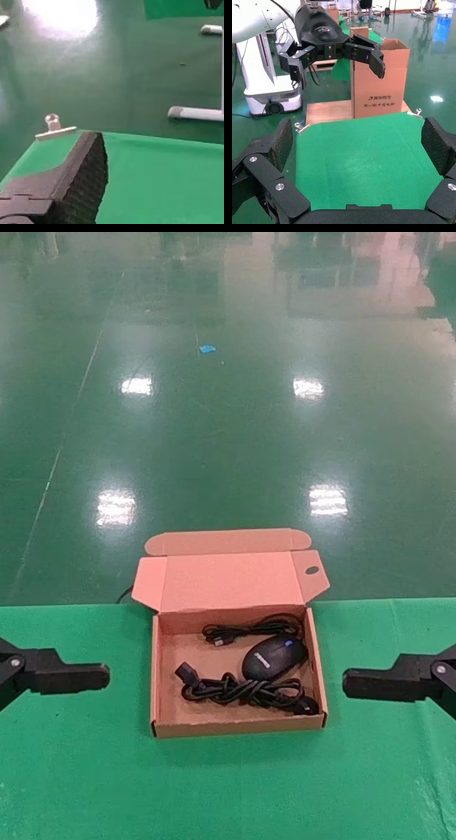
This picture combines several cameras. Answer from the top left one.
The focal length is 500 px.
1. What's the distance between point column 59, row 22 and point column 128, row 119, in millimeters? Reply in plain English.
distance from point column 59, row 22 to point column 128, row 119 is roughly 1211 millimeters
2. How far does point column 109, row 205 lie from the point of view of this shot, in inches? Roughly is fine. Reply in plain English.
Point column 109, row 205 appears at a camera distance of 32 inches.
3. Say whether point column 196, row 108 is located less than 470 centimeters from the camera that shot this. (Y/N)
Y
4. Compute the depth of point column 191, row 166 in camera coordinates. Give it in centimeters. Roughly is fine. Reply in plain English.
In camera coordinates, point column 191, row 166 has a depth of 85 centimeters.
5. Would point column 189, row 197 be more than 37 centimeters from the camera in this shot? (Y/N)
Y
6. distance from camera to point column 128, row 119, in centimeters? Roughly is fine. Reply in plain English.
Point column 128, row 119 lies at roughly 229 centimeters from the camera.
